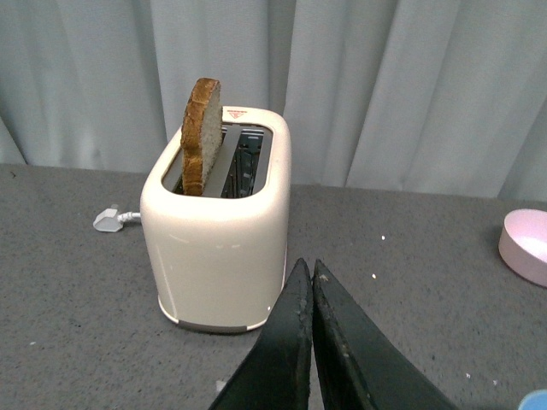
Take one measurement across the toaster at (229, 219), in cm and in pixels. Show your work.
Actual span ≈ 12.2 cm
Endpoints: (141, 215), (287, 222)
Span in the image = sqrt((287 - 141)^2 + (222 - 215)^2) = 146 px
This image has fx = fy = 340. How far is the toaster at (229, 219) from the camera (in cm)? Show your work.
Distance = focal length * actual span / span in the image = 340 * 12.2 / 146 = 28.4 cm
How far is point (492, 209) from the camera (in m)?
0.57
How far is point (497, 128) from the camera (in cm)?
50.3
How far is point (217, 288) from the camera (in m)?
0.30
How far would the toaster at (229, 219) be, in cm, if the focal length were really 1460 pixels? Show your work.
Distance = focal length * actual span / span in the image = 1460 * 12.2 / 146 = 122.0 cm
